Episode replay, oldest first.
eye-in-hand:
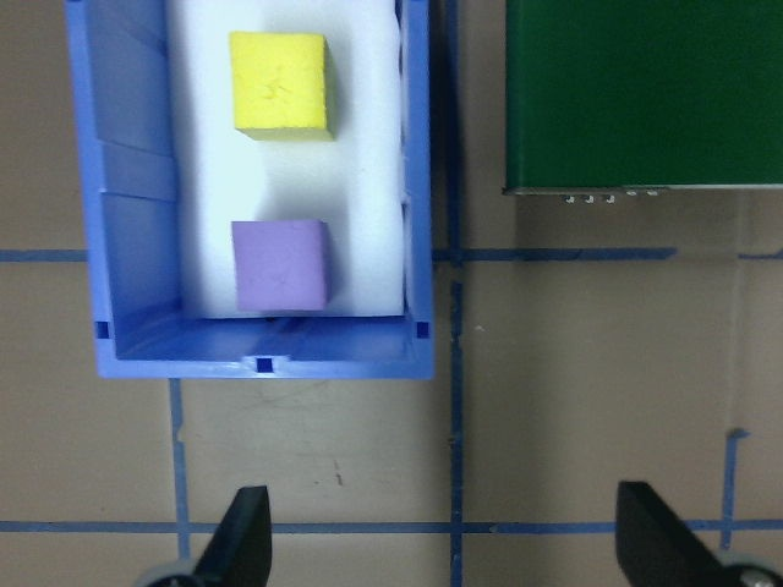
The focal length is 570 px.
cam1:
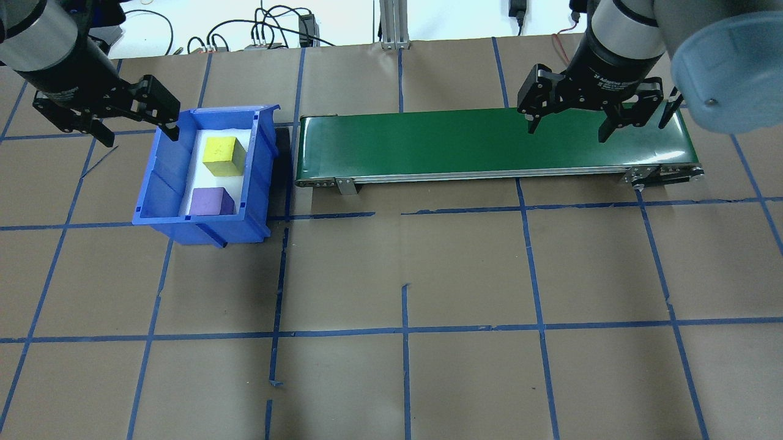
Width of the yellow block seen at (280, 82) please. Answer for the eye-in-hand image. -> 60 millimetres
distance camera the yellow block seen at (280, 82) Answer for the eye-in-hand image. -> 364 millimetres
